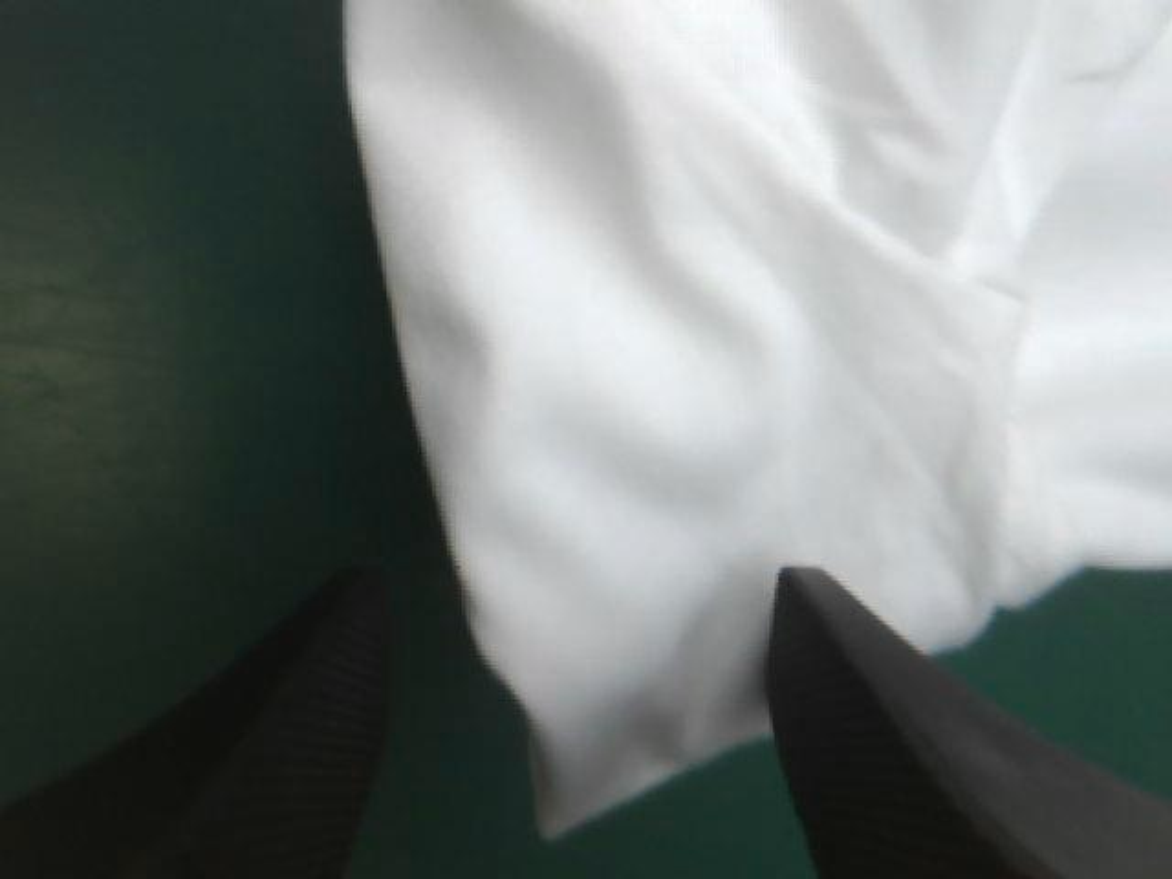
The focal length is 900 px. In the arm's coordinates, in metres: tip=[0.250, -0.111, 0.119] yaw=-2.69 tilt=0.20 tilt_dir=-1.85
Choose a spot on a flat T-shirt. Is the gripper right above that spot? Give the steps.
Flat T-shirt: pixel (733, 312)
Going straight down, the gripper lands at: (590, 631)
Offset right in the picture ≈ 0.020 m
Offset up in the picture ≈ 0.041 m
Picture right, in the arm's axes = (cos(yaw), sin(yaw)) = (cos(-2.69), sin(-2.69)) = (-0.900, -0.436)
Picture up, in the arm's axes = (-sin(yaw), cos(yaw)) = (0.436, -0.900)
Move = offset right × picture right + offset up × picture up = 0.020 × (-0.900, -0.436) + 0.041 × (0.436, -0.900) = (0.000, -0.046) m
New position = tip + move = (0.250, -0.111) + (0.000, -0.046) = (0.250, -0.157) m
Distance to move = √(0.000² + (-0.046)²) = 0.046 m
Lined up (within 0.02 m)? 0.046 ≥ 0.02, so no
